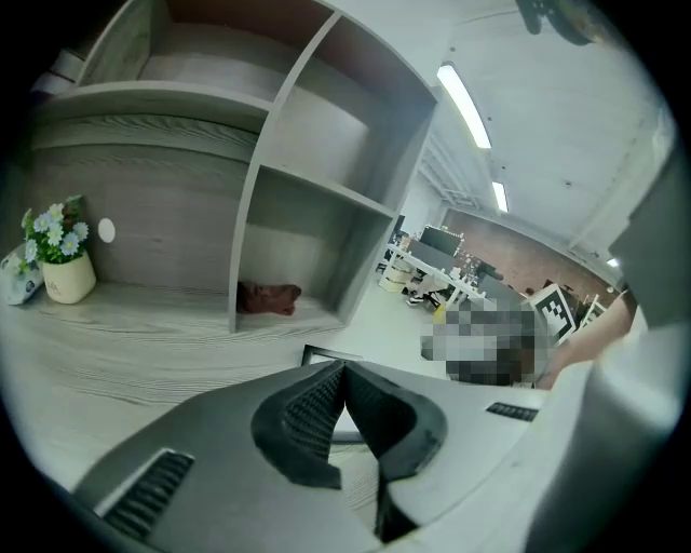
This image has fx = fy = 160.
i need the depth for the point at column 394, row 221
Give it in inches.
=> 12.3 inches
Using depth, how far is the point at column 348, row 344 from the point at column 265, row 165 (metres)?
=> 0.347 metres
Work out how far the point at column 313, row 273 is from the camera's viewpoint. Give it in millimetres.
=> 435 millimetres
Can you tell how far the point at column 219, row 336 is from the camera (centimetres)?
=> 22.7 centimetres
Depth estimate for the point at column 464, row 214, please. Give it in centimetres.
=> 433.6 centimetres
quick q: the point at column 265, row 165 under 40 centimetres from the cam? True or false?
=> true
